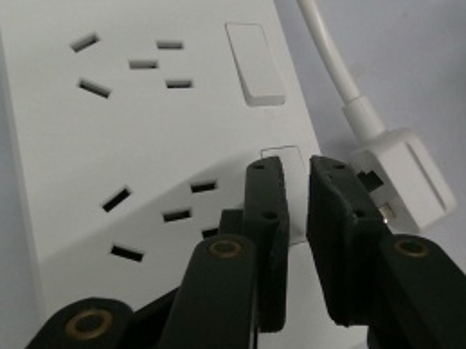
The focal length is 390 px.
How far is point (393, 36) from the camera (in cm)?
20.3
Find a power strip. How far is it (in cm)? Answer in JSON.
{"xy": [155, 96], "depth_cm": 10.8}
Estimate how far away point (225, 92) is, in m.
0.12
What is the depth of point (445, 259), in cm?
6.7
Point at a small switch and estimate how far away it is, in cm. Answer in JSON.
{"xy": [261, 85], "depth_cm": 12.1}
